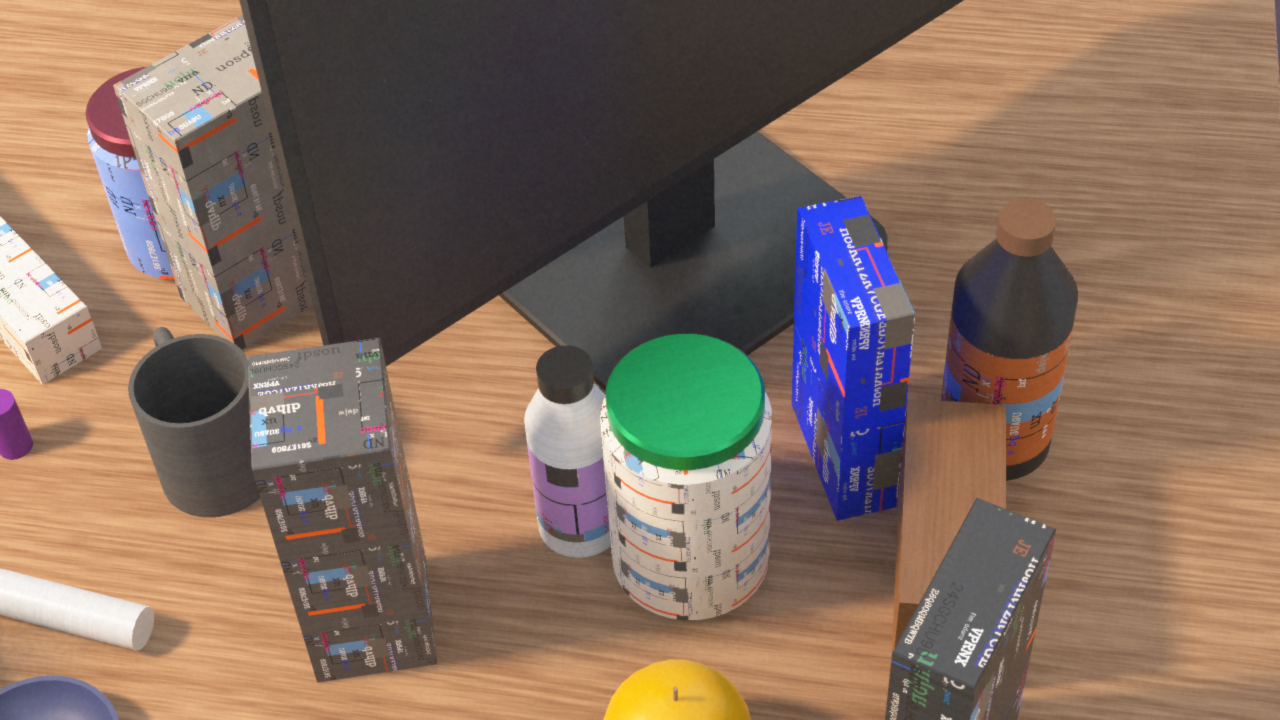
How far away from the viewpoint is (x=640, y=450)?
101.3 centimetres

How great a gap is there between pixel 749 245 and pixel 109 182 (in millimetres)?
403

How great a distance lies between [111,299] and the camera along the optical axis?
1.295 metres

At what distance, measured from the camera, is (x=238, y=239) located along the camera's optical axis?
1202mm

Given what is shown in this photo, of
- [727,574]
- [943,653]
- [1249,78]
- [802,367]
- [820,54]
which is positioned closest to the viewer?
[943,653]

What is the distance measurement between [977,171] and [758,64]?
20.8cm

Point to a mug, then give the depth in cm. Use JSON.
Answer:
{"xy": [205, 448], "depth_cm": 113.1}

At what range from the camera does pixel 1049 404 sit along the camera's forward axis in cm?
113.4

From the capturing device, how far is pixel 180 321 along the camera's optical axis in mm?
1280

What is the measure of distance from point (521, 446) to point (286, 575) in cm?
21.9

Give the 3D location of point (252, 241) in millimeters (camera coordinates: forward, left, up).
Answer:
(1212, 234, 72)

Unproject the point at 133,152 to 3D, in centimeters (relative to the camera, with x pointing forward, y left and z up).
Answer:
(121.5, 30.7, 12.6)

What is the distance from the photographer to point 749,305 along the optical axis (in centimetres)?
125.7

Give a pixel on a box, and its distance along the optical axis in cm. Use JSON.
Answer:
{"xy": [341, 507], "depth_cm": 98.8}

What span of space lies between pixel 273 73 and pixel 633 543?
316mm

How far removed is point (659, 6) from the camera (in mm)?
1115

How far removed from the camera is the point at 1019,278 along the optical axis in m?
1.065

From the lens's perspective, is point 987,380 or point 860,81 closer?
point 987,380

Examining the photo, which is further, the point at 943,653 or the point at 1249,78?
the point at 1249,78
